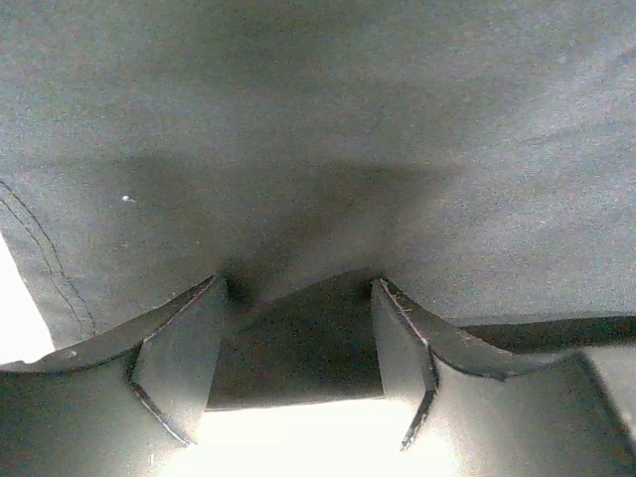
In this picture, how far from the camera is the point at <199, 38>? approx. 10.1 centimetres
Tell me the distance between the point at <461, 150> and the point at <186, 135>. approx. 8.3 centimetres
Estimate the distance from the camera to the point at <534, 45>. approx. 10.0 centimetres
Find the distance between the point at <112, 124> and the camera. approx. 11.5 centimetres
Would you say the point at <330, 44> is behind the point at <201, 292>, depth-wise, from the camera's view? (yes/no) no
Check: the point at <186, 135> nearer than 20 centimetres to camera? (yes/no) yes
